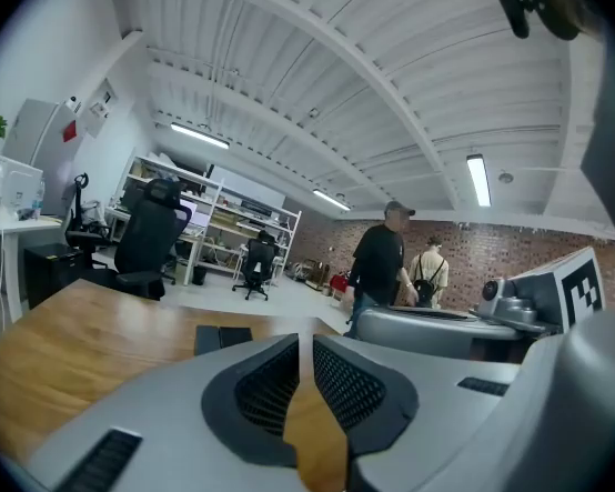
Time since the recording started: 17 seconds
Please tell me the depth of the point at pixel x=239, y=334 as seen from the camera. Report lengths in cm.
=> 33
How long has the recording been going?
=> It has been going for 17 seconds.
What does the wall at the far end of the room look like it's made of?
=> It looks like it's made of brick.
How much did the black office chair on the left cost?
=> I can't tell from the photo.
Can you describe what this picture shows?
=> A wide-angle view from a gripper over a wooden surface shows a bright workshop or office with desks, shelves, black chairs and two people standing in the background.
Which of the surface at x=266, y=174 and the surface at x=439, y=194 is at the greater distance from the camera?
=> surface at x=266, y=174
